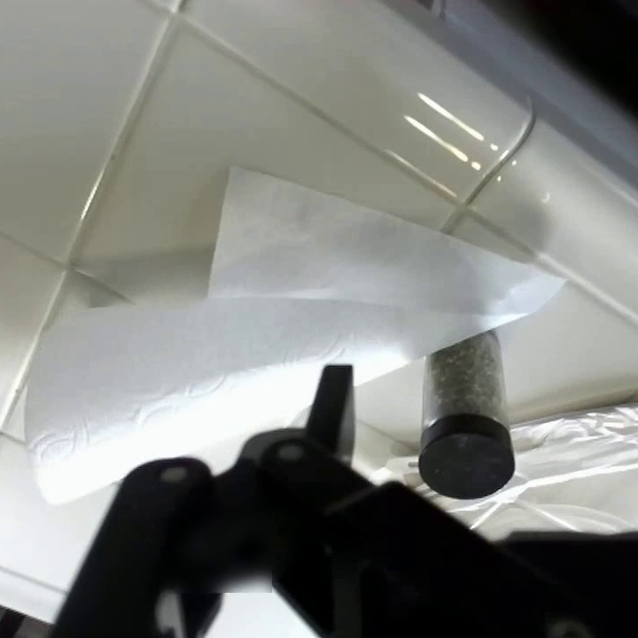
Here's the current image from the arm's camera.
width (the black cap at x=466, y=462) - 4.2 centimeters
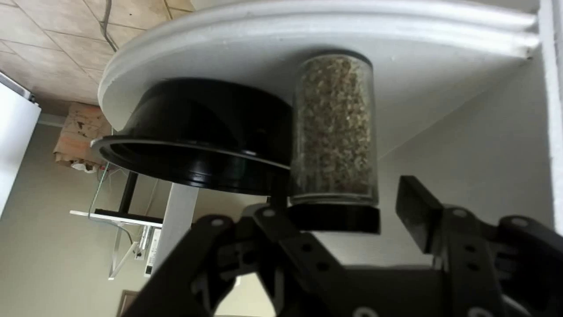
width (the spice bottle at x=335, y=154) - 4.2 centimeters
